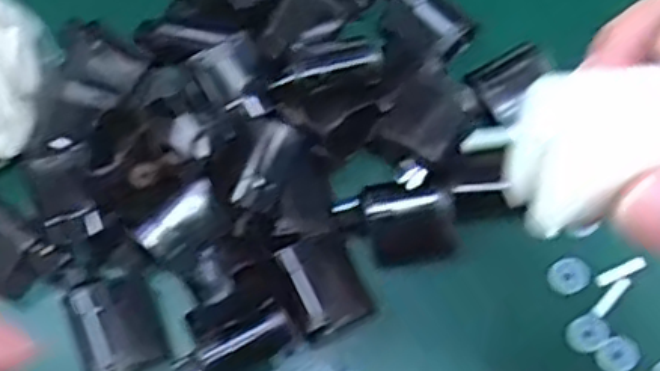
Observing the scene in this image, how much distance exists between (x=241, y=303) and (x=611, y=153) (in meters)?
0.260

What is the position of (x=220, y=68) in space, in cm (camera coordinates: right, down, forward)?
(-5.7, -6.2, 48.6)

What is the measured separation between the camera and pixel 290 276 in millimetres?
431

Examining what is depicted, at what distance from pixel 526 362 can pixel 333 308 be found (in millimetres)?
98

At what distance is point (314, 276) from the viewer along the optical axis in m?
0.431

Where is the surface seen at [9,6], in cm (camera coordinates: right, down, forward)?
(-15.9, -9.0, 47.0)

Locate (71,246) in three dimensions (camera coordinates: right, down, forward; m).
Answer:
(-0.126, 0.030, 0.460)

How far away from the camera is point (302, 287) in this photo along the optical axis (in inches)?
16.87

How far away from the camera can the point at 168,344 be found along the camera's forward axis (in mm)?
444

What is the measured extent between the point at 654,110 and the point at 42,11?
47.5 centimetres

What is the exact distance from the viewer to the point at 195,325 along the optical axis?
429mm

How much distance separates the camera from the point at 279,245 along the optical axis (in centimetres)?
43.9

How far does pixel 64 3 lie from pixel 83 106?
0.519ft

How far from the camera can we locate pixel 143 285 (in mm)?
454

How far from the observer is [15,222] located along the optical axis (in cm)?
46.2

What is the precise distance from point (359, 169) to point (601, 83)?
0.936 ft

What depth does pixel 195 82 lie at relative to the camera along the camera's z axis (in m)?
0.462
